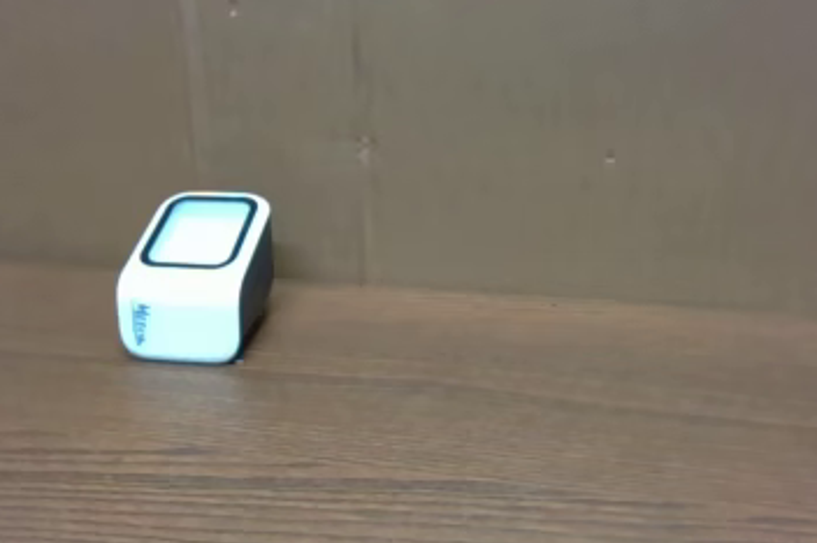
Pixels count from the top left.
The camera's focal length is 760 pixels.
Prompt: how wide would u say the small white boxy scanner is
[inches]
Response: 4.4

